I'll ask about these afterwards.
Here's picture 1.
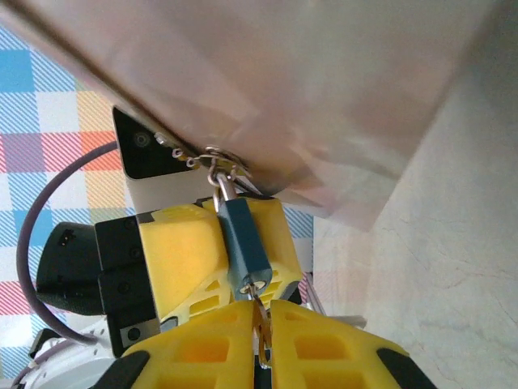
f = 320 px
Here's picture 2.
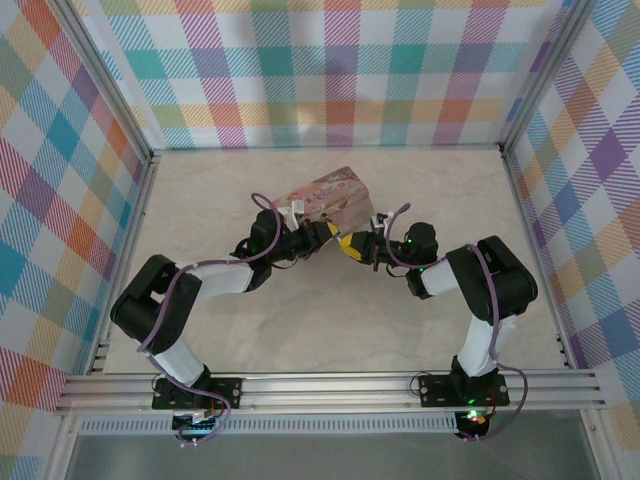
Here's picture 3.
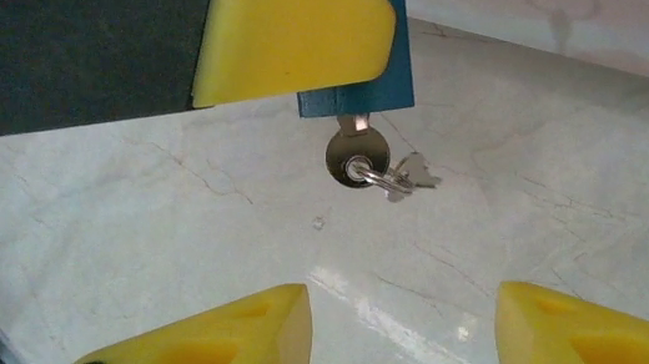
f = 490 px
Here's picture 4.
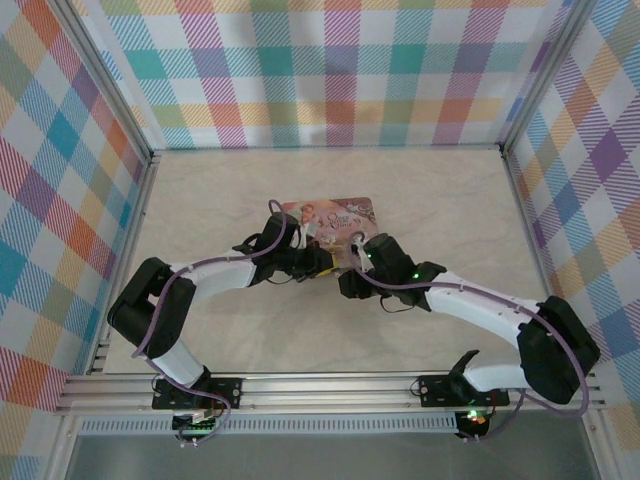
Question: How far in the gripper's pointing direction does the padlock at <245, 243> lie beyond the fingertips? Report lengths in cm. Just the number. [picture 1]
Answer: 1.0

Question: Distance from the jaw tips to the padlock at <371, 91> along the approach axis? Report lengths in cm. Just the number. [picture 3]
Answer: 2.4

